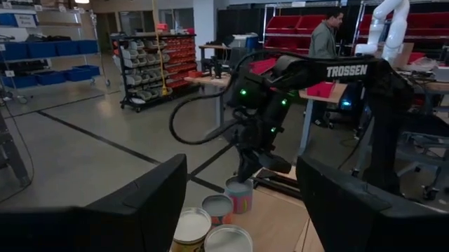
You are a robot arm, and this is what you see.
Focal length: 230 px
Query: How far away from the fingertips is the can at pixel (x=193, y=222)? Measure in inches.
Result: roughly 11.0 in
